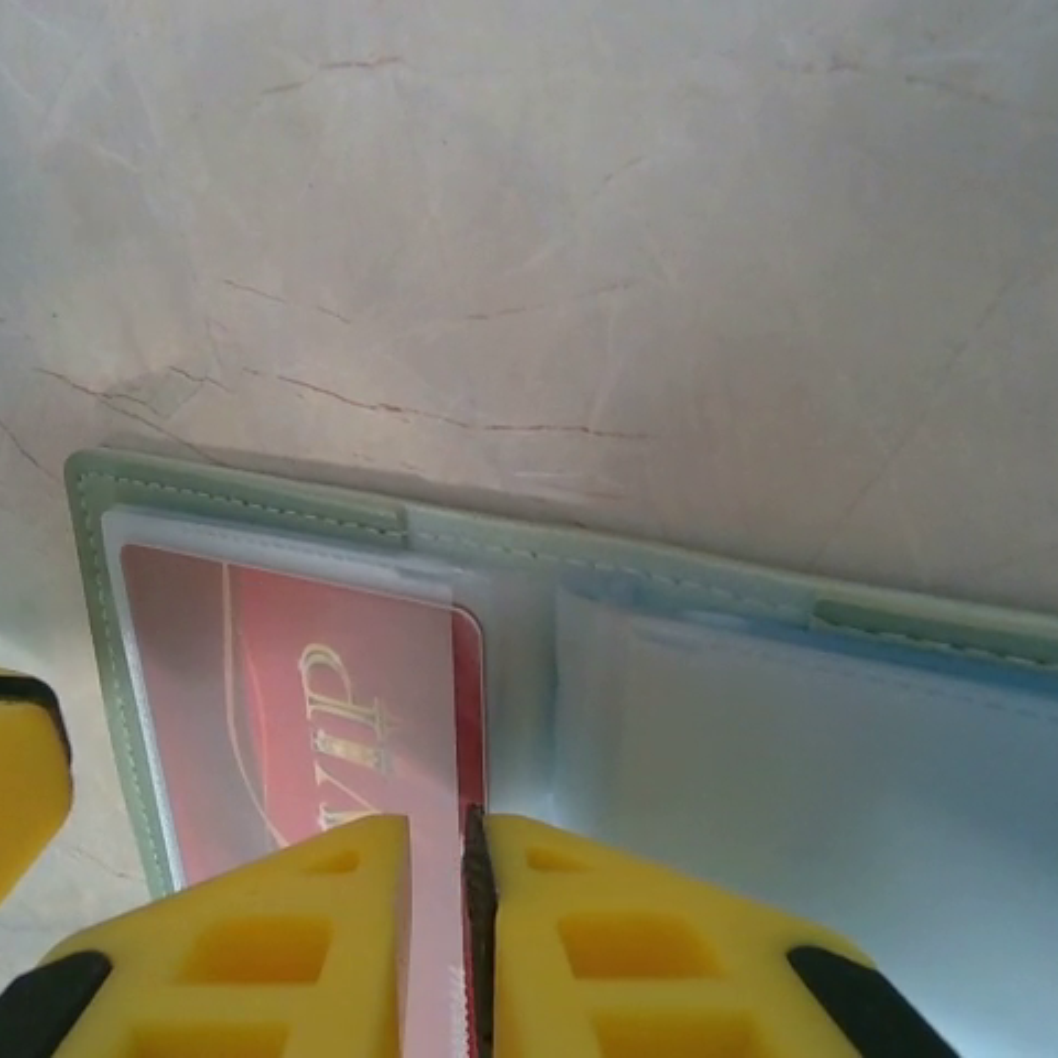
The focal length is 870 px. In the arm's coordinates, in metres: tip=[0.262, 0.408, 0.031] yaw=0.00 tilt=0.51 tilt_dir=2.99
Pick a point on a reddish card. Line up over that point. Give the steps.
Reddish card: at (314, 706)
Where the gripper would land: (488, 796)
Error right in the image ≈ -0.025 m
Error up in the image ≈ 0.005 m
Image right, in the arm's axes = (cos(yaw), sin(yaw)) = (cos(0.00), sin(0.00)) = (1.000, 0.000)
Image up, in the arm's axes = (-sin(yaw), cos(yaw)) = (0.000, 1.000)
Move = error right · image right + error up · image up = -0.025 · (1.000, 0.000) + 0.005 · (0.000, 1.000) = (-0.025, 0.005) m
Goal = tip + move = (0.262, 0.408) + (-0.025, 0.005) = (0.237, 0.413) m
Distance to move = √((-0.025)² + 0.005²) = 0.025 m
Lined up before the move (within 0.02 m)? 0.025 ≥ 0.02, so no
